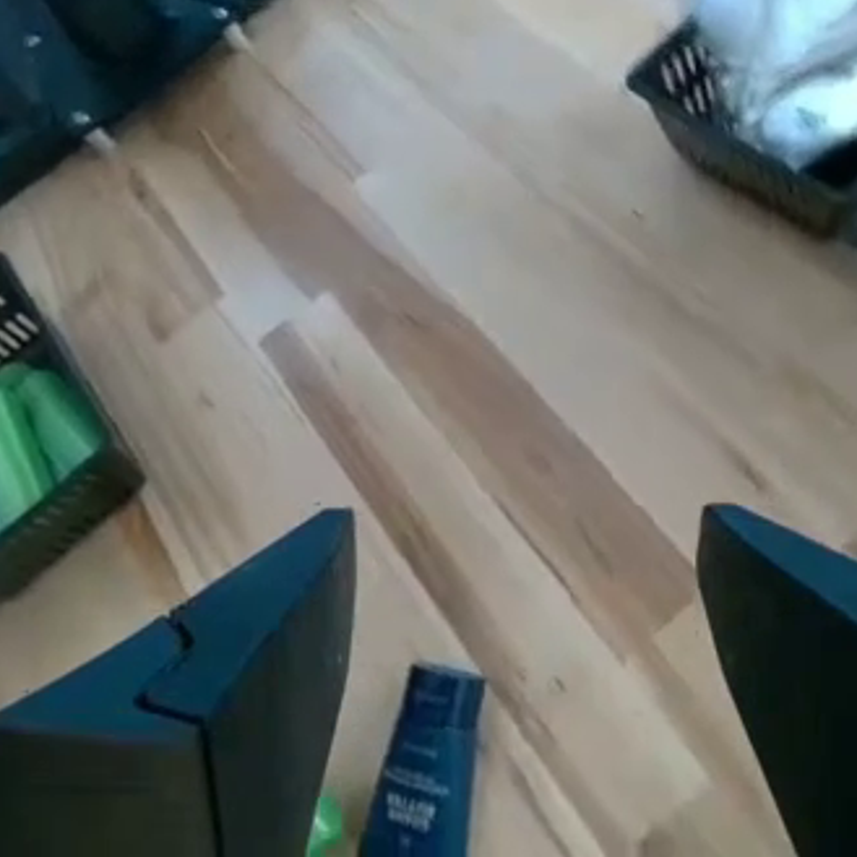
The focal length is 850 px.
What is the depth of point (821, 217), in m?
0.33
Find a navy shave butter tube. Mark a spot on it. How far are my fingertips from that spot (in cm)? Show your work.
Where the fingertips would meet: at (544, 536), depth ≈ 10.9 cm
Navy shave butter tube: at (425, 790), depth ≈ 29.4 cm
Ahead = object depth − fingertip depth = 29.4 − 10.9 = 18.5 cm
Right of the fingertips ≈ -2.3 cm
Down from the fingertips ≈ 12.1 cm
Distance = √(ahead² + right² + down²) = √(18.5² + (-2.3)² + 12.1²) = 22.2 cm
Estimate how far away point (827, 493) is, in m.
0.32
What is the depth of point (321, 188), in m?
0.46
